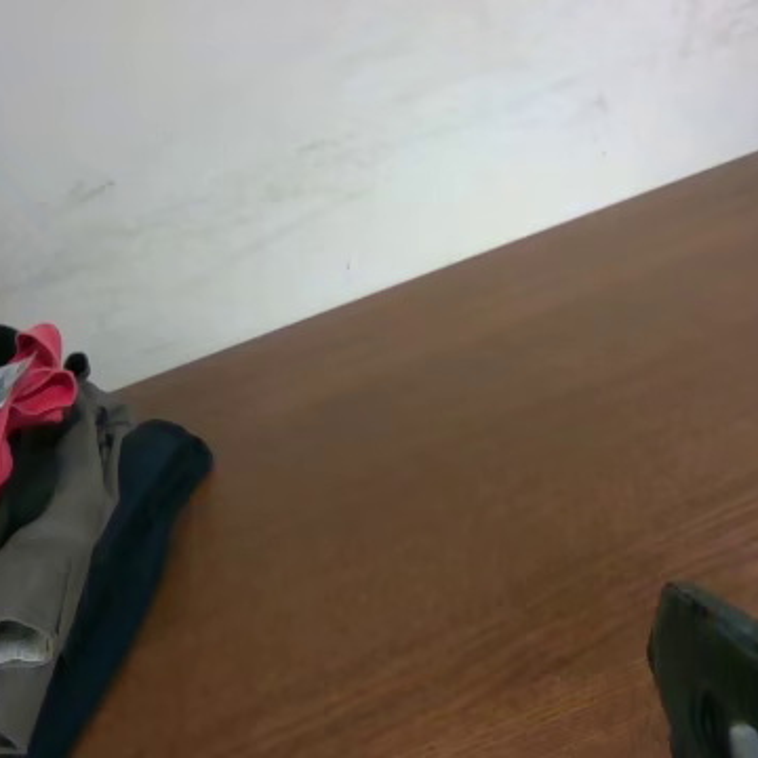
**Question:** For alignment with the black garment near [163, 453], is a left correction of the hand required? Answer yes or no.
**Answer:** yes

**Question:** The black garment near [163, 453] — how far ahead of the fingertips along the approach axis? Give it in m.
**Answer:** 0.298 meters

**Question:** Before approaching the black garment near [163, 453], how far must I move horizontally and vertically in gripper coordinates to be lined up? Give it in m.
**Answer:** 0.103 meters left, 0.160 meters down

